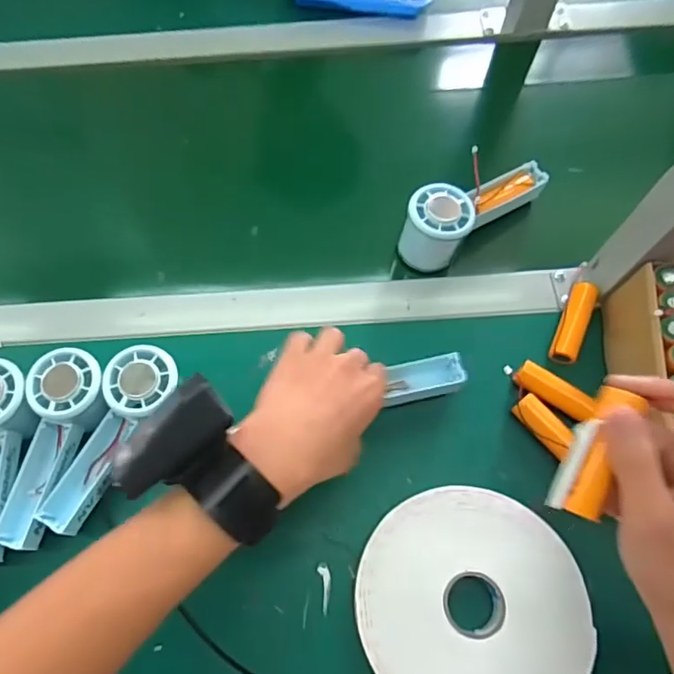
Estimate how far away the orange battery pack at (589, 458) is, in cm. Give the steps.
Edge pixels: (624, 389), (570, 514)
Actual size: about 7.2 cm
Size in the image = sqrt((624 - 570)^2 + (514 - 389)^2) = 136 px
Focal length: about 530 px
Distance from the camera = focal length * actual size / size in the image = 530 * 7.2 / 136 = 28.1 cm
